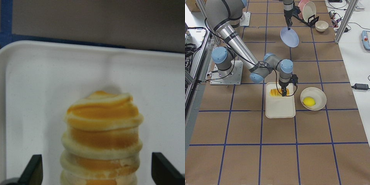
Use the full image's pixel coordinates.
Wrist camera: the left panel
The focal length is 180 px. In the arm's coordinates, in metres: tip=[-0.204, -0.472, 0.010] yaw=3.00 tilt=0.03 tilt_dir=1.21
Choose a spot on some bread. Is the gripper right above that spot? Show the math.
Bread: pixel (101, 131)
Spot straight below the gripper: (95, 157)
Gap right in the image ≈ 0.002 m
Gap up in the image ≈ 0.033 m
Image right, in the arm's axes = (cos(yaw), sin(yaw)) = (cos(3.00), sin(3.00)) = (-0.990, 0.141)
Image up, in the arm's axes = (-sin(yaw), cos(yaw)) = (-0.141, -0.990)
Move = gap right * image right + gap up * image up = 0.002 * (-0.990, 0.141) + 0.033 * (-0.141, -0.990) = (-0.007, -0.032) m
New position = tip + move = (-0.204, -0.472) + (-0.007, -0.032) = (-0.211, -0.504) m
Distance to move = sqrt((-0.007)^2 + (-0.032)^2) = 0.033 m
Lined up (within 0.02 m)? 0.033 >= 0.02, so no
